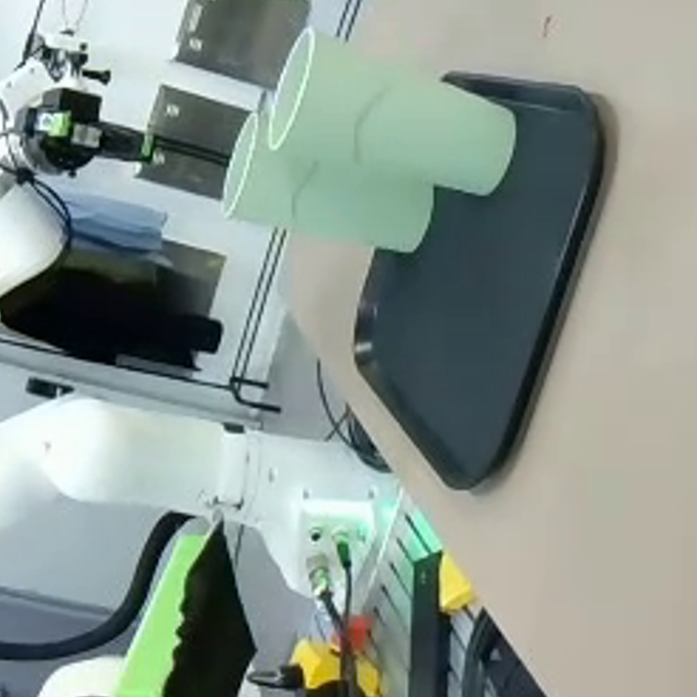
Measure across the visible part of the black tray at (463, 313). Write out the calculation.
Physical span ≈ 26.5 cm
Edge pixels: (414, 443), (539, 82)
Span in pixels = sqrt((539 - 414)^2 + (443 - 82)^2) = 382 px
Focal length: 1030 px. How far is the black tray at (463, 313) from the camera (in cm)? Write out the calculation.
Depth = focal length * physical span / span in pixels = 1030 * 26.5 / 382 = 71.5 cm
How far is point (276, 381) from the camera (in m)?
4.386
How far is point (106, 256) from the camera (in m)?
4.067
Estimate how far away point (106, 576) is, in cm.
436.4
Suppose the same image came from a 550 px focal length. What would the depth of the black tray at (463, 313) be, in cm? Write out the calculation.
Depth = focal length * physical span / span in pixels = 550 * 26.5 / 382 = 38.2 cm
